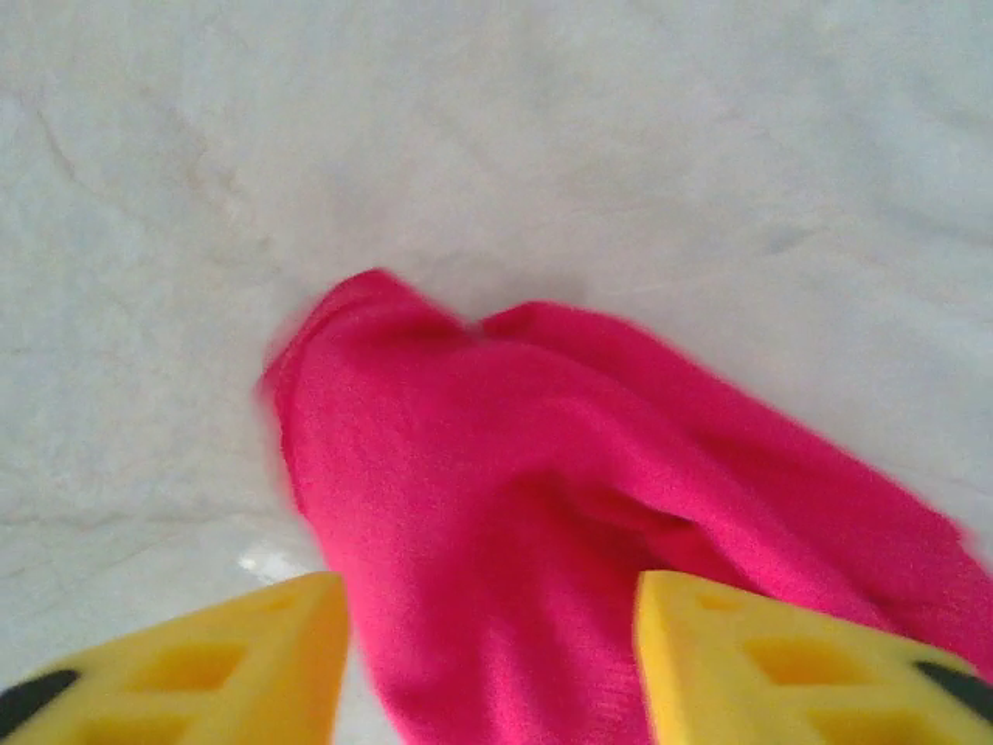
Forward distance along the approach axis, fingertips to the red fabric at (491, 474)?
Approx. 1.9 inches.

